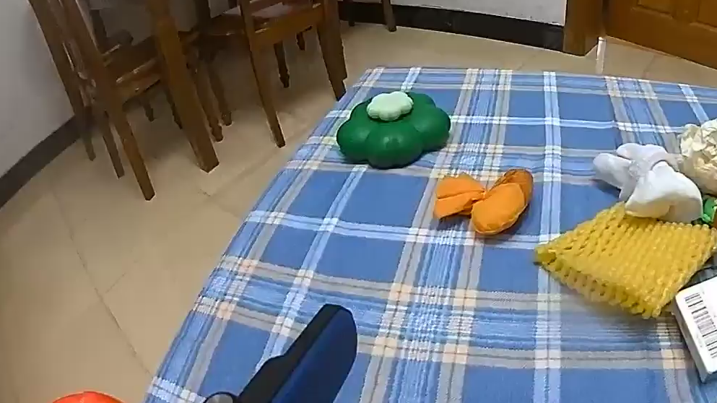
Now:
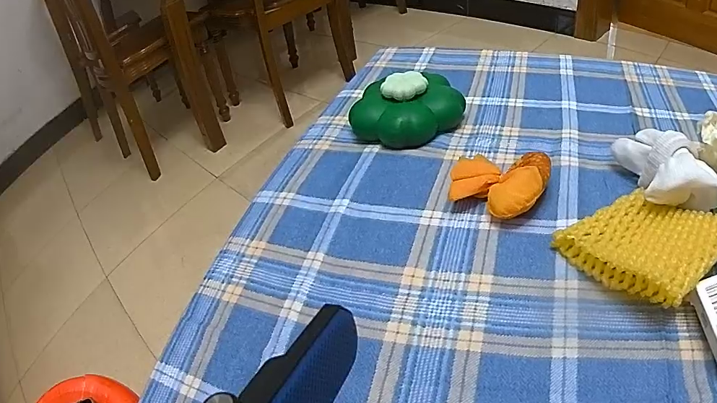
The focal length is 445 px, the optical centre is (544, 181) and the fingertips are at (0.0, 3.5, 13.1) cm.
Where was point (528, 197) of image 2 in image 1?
[511, 212]
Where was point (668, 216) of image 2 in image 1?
[648, 228]
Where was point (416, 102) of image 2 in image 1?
[402, 122]
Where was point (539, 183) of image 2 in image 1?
[522, 199]
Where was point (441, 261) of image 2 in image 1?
[427, 277]
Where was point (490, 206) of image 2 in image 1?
[474, 223]
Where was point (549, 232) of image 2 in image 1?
[532, 246]
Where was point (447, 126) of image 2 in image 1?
[432, 145]
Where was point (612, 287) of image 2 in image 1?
[593, 299]
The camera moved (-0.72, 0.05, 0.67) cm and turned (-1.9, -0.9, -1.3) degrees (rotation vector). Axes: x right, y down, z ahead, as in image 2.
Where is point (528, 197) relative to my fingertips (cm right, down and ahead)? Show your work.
In image 1: (511, 212)
Lens distortion: too large to triangulate
Depth: about 26.9 cm
Right of the camera = (x - centre x) * depth / focal length = (528 - 544) * 26.9 / 445 = -1.0 cm
Down from the camera = (y - centre y) * depth / focal length = (197 - 181) * 26.9 / 445 = 1.0 cm
From the fingertips = (right, down, depth) - fingertips = (-1.0, 1.0, 26.9) - (0.0, 3.5, 13.1) = (-1.0, -2.5, 13.8) cm
Is that point where the fingertips would close? no
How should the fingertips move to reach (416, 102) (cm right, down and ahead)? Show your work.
In image 1: (402, 122)
Lens distortion: small
Without the rotation = (402, 122) rotated by (1.9, 0.9, 1.3) degrees = (411, 104)
Disparity in x = 411 - 416 = -5 px, too small to triangulate
Depth: about 33.6 cm
Right of the camera: about -10.1 cm
Down from the camera: about -6.3 cm
From the fingertips = (right, down, depth) - fingertips = (-10.1, -6.3, 33.6) - (0.0, 3.5, 13.1) = (-10.1, -9.8, 20.5) cm
Is that point where the fingertips would close? no
